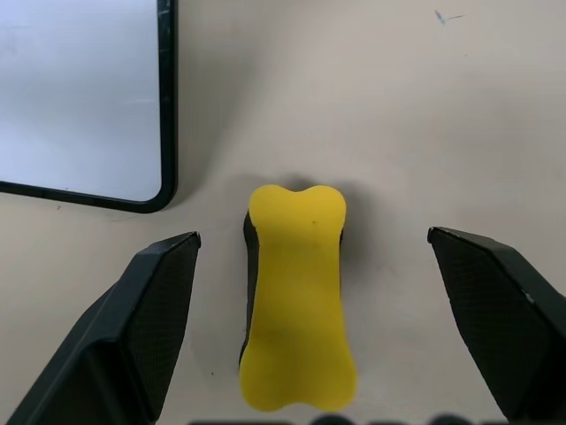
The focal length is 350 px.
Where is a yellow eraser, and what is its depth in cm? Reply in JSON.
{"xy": [297, 291], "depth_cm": 11.2}
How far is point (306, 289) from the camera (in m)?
0.113
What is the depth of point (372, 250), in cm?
13.3
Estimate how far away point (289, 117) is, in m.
0.136
